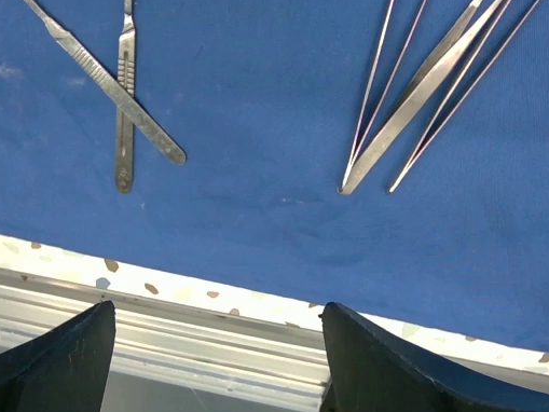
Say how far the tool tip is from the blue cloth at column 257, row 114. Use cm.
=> 12.9 centimetres
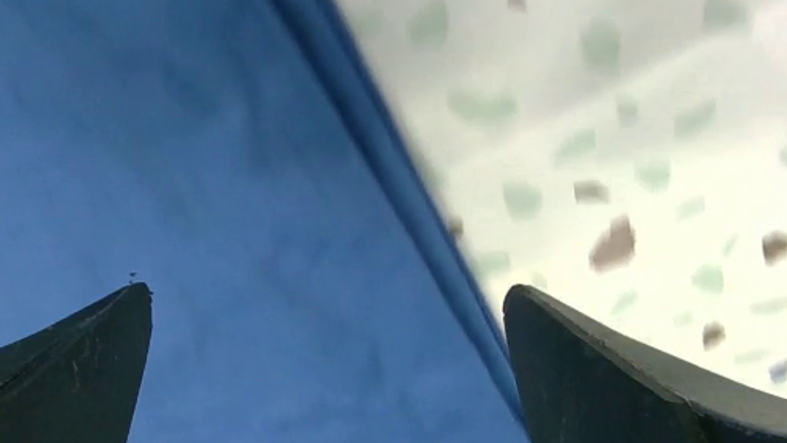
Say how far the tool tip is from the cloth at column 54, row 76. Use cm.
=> 9.3 centimetres
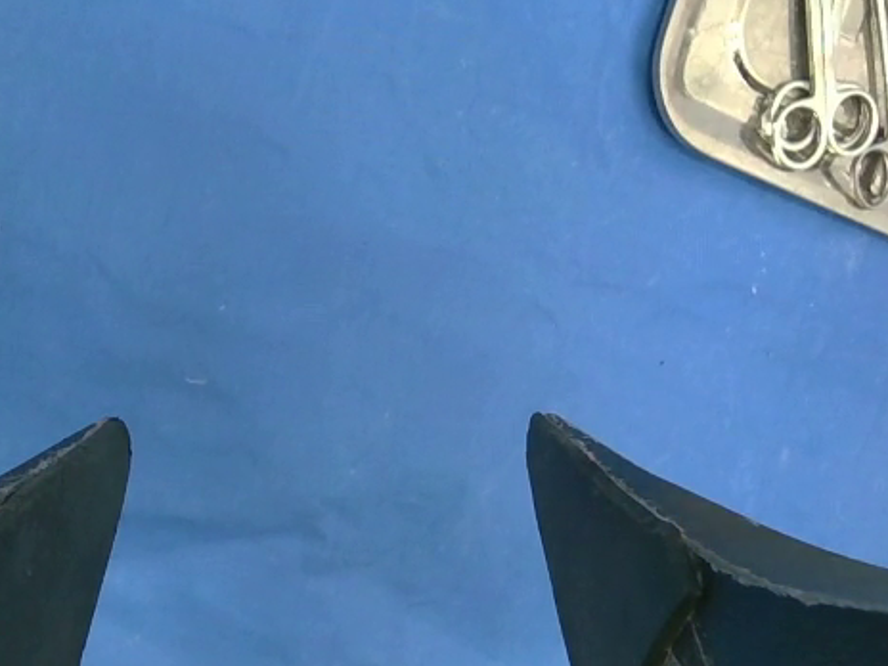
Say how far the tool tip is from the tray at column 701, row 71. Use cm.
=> 23.1 centimetres
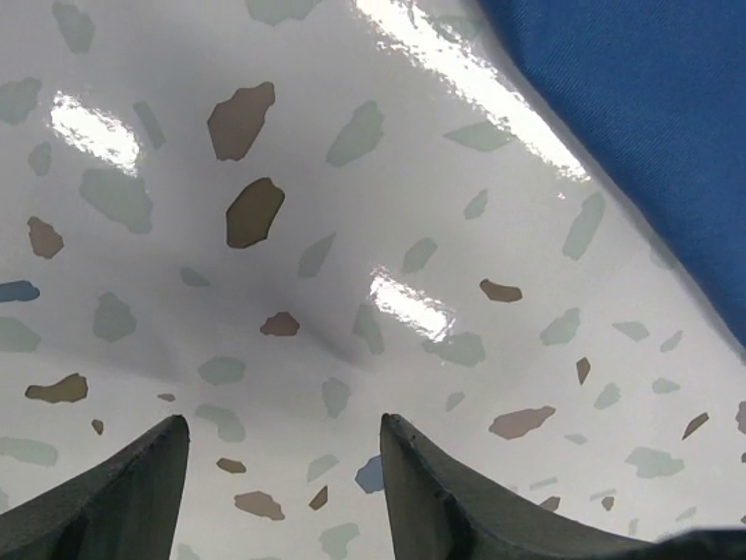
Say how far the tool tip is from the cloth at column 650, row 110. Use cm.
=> 12.1 centimetres
